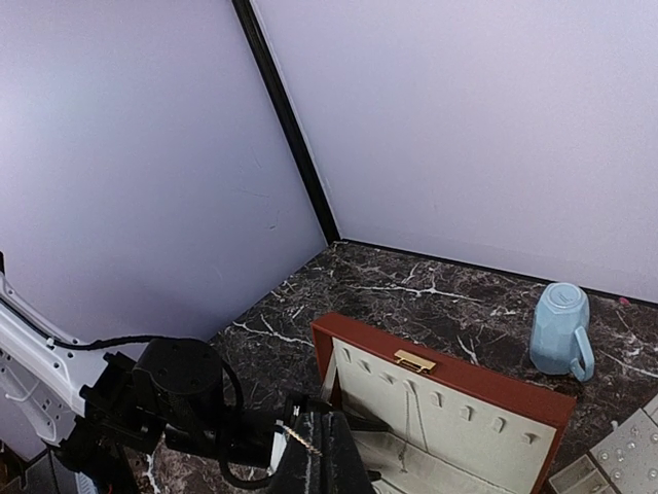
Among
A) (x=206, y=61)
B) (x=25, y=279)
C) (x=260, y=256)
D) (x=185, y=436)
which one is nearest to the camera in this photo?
(x=185, y=436)

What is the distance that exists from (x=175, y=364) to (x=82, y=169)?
1.765 feet

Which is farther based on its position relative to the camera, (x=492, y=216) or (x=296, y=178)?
(x=296, y=178)

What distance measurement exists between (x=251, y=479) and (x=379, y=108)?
671mm

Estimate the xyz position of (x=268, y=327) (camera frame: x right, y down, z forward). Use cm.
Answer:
(-10.4, 16.5, 71.2)

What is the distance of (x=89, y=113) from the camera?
0.558 meters

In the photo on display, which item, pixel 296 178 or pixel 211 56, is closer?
pixel 211 56

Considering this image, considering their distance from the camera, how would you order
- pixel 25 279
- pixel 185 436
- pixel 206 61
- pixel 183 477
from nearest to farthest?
pixel 185 436, pixel 183 477, pixel 25 279, pixel 206 61

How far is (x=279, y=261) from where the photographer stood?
0.909 metres

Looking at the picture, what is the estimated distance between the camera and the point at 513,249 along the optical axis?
58.7 centimetres

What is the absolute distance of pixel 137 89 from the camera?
0.610m

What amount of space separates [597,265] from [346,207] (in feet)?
1.969

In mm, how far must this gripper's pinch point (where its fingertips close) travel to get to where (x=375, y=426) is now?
253

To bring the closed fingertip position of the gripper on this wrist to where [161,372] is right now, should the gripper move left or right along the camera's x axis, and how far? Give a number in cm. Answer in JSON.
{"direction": "left", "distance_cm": 11.9}

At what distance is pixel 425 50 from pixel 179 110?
50.8cm

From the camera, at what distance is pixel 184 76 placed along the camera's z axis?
26.36 inches

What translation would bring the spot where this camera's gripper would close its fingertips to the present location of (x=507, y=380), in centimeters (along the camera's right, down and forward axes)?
(12.7, 3.8, 11.1)

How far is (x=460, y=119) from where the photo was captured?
53.4cm

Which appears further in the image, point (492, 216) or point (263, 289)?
point (263, 289)

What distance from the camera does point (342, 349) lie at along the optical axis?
31.6cm

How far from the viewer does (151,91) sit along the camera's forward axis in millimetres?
631

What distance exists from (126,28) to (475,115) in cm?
70.1

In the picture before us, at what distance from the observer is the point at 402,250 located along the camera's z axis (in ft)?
2.679

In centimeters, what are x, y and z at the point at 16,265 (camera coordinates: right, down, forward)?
(-58.4, 3.3, 50.6)

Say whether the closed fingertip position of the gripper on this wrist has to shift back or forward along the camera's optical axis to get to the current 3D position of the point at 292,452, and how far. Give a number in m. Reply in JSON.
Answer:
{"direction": "back", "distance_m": 0.023}

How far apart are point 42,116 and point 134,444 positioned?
606 mm

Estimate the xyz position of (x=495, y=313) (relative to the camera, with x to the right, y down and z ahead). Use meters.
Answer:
(0.289, 0.108, 0.525)
